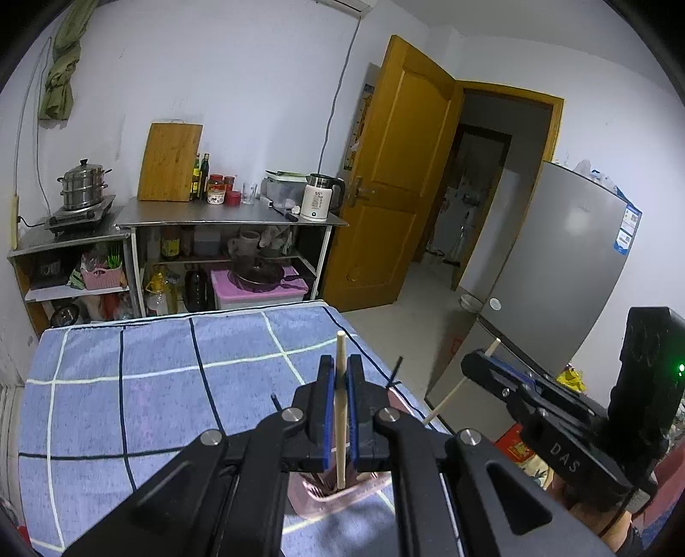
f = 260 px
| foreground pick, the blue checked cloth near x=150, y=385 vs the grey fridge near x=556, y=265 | The blue checked cloth |
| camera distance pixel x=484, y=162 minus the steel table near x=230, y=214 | 152 centimeters |
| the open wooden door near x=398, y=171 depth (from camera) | 155 centimeters |
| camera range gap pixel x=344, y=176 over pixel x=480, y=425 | 65 centimeters |
